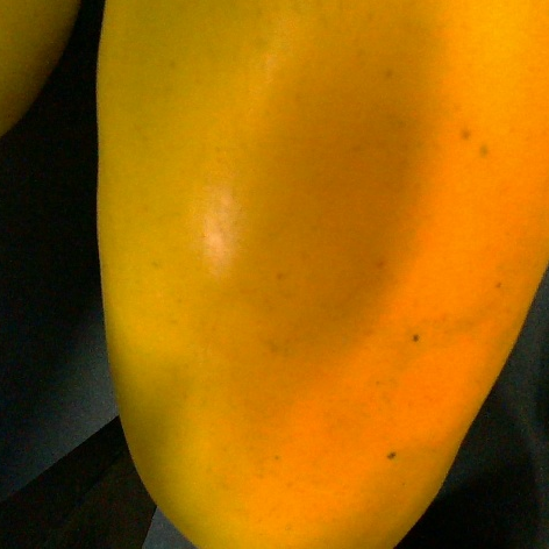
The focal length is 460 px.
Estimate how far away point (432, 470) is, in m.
0.06
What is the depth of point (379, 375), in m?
0.05
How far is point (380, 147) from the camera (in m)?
0.05
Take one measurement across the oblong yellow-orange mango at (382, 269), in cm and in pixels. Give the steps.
Physical size ≈ 5.7 cm
Edge pixels: (101, 269), (544, 269)
Apparent size = 544 − 101 = 443 px
